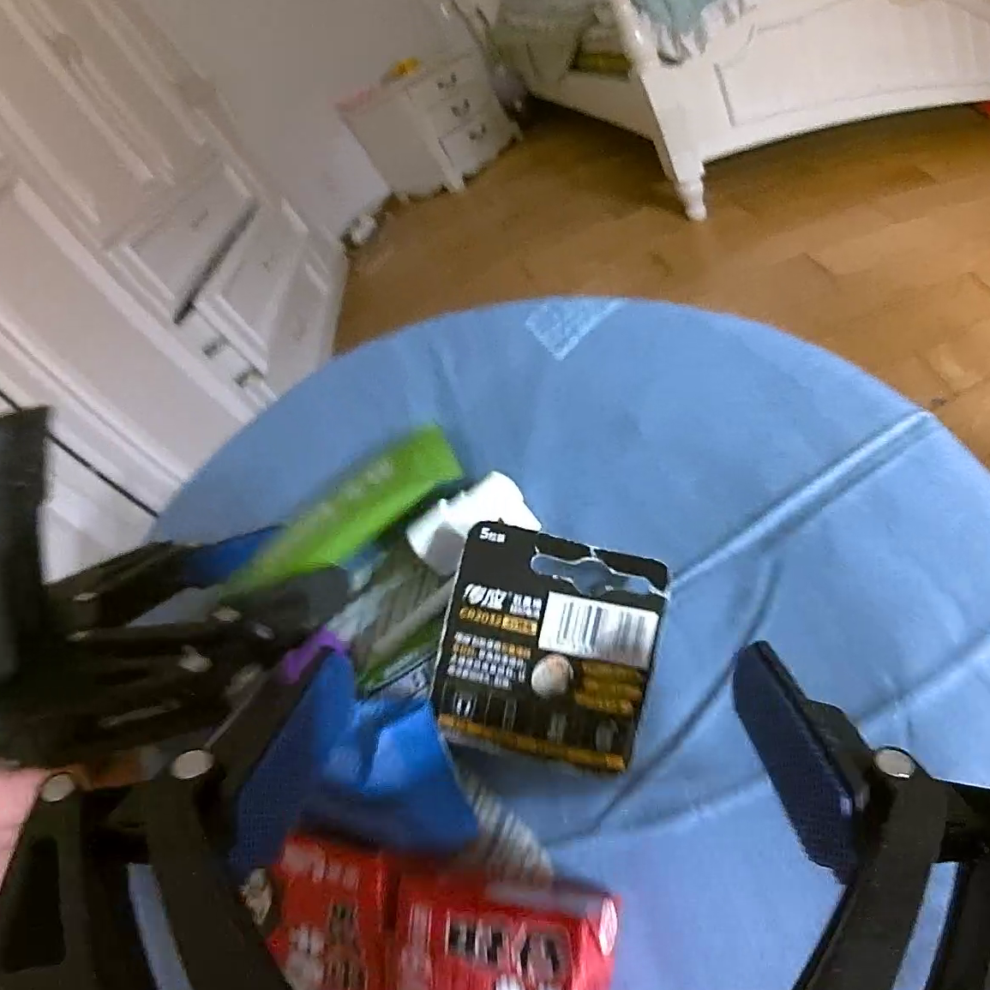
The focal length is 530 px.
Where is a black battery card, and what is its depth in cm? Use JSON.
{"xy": [554, 624], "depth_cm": 14.8}
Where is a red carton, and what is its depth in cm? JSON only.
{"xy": [496, 968], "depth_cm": 8.9}
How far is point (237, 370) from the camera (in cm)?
98.7
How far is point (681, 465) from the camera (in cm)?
17.4
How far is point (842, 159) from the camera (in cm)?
111.0
